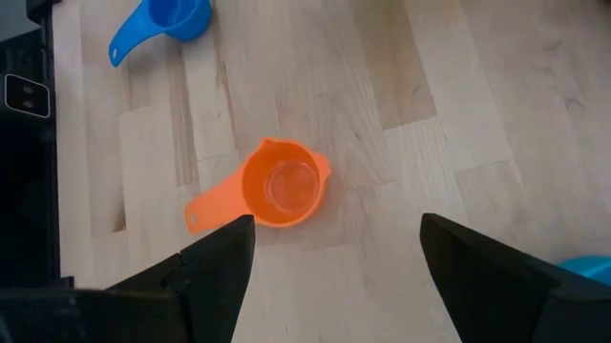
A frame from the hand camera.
Suppose the camera sits at the origin with axes x right, y down, z forward. Where, in m, is the handle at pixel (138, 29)? [-0.177, -0.152, 0.322]
